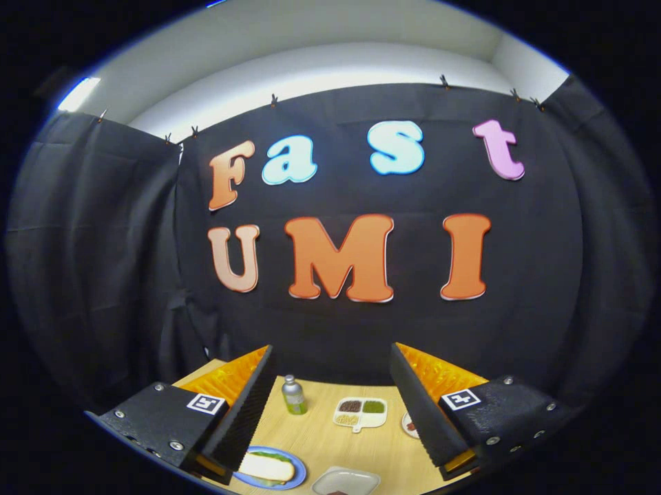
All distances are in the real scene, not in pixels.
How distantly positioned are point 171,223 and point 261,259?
640 mm

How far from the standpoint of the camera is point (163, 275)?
0.913m

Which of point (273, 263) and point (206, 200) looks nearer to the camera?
point (273, 263)

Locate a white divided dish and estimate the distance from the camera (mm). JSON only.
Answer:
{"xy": [361, 414], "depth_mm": 465}

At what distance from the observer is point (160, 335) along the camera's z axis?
82.5 centimetres

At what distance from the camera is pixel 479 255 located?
1.871ft

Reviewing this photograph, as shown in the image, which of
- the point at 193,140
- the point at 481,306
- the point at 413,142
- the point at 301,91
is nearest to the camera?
the point at 481,306

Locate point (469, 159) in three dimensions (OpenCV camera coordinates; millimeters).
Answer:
(450, -335, 584)

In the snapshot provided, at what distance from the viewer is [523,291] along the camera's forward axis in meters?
0.513

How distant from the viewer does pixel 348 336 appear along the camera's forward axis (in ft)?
2.314

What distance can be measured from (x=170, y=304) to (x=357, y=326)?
0.933m

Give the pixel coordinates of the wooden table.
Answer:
[326,433]

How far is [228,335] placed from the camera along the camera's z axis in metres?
0.995

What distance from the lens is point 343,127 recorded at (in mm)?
734

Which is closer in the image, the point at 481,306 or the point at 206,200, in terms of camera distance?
the point at 481,306

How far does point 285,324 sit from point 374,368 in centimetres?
37.7

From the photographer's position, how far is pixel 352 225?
69.3 centimetres

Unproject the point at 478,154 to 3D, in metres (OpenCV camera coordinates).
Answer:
(0.491, -0.364, 0.572)

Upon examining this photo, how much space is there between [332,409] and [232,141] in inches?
52.36

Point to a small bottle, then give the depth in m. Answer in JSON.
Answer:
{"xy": [295, 394], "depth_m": 0.471}
